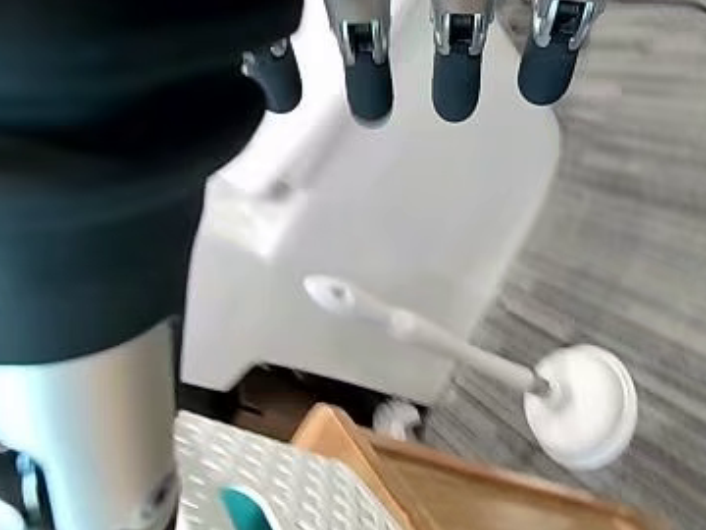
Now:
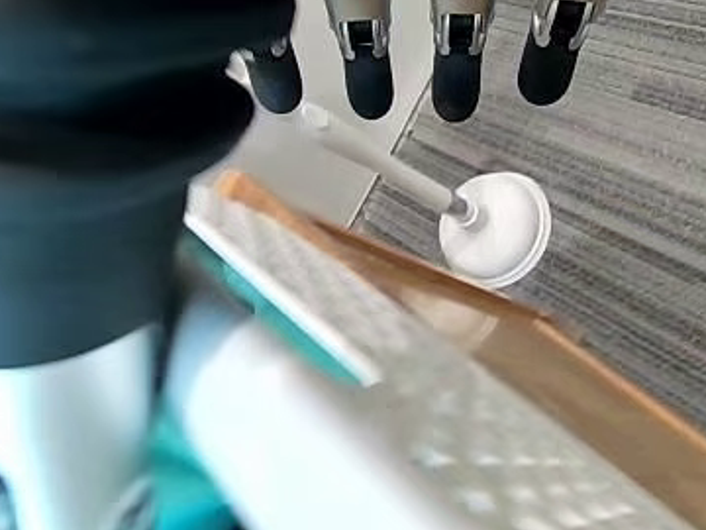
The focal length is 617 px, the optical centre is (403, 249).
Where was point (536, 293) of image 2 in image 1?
[624, 478]
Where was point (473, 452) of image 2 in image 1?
out of view
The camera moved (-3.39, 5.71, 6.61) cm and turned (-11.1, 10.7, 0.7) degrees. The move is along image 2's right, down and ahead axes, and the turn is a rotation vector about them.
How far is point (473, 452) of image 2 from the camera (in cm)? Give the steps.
Match in image 1: out of view, so can't triangulate
Estimated depth ≈ 9.3 cm
